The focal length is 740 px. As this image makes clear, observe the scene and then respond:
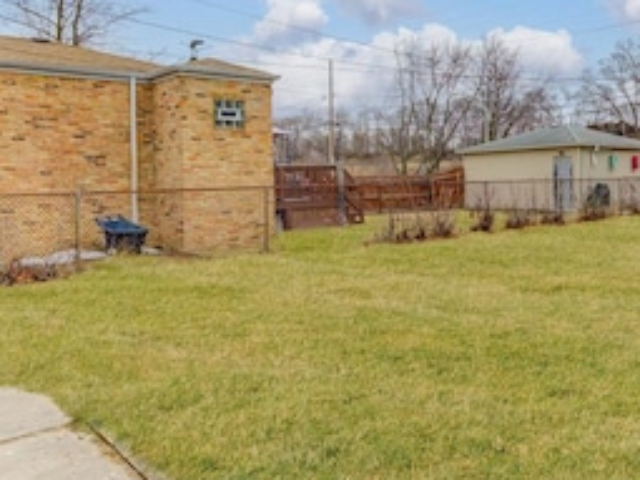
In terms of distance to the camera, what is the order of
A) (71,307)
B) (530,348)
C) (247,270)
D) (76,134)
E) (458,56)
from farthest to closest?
(458,56) > (76,134) > (247,270) > (71,307) > (530,348)

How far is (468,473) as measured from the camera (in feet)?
10.2

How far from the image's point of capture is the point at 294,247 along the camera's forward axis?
45.4ft

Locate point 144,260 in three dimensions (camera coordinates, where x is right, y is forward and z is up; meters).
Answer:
(-2.53, 12.33, -0.25)

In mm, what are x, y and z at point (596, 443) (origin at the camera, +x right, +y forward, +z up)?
(1268, 3297, -938)

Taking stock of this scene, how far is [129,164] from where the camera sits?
48.3 ft

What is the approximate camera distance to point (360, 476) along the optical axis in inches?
126

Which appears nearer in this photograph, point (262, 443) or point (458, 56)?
point (262, 443)

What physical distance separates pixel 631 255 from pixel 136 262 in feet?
23.6

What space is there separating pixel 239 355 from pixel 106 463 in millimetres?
1880

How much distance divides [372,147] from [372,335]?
41846 mm

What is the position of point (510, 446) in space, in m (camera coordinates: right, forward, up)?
(0.88, 3.37, -0.94)

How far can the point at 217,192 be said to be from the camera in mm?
13348

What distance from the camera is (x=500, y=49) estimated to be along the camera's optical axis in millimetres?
40689

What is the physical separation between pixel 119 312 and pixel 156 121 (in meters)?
7.76

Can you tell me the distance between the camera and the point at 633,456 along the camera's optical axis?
311cm

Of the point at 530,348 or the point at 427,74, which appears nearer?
the point at 530,348

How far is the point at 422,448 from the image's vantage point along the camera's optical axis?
344 cm

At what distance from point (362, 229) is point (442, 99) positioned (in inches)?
1023

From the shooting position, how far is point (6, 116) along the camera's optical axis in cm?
1351

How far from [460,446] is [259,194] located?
11.5 meters

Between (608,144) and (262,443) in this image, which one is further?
(608,144)

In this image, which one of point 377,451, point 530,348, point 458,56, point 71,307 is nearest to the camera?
point 377,451
